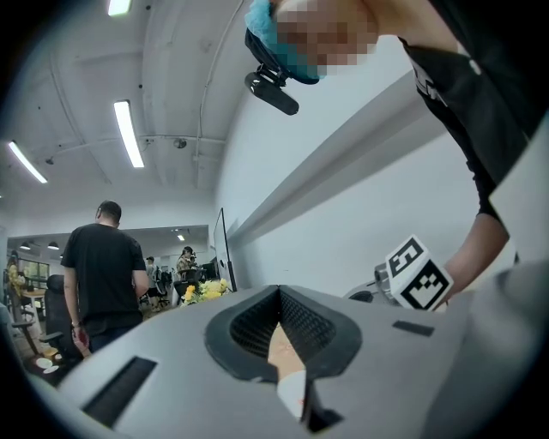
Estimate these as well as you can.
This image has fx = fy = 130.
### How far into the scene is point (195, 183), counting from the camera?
291.8 centimetres.

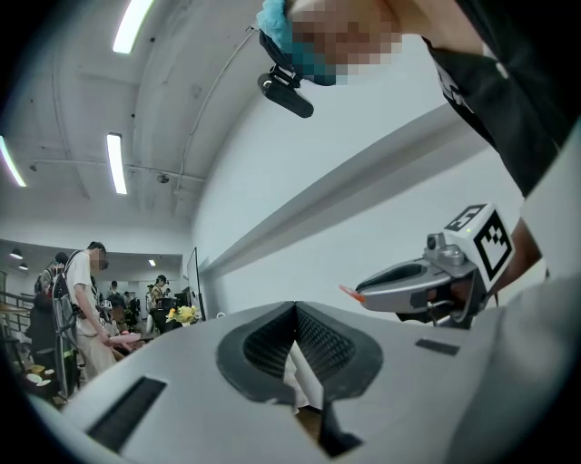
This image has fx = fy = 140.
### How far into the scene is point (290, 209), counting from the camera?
74.2 centimetres.

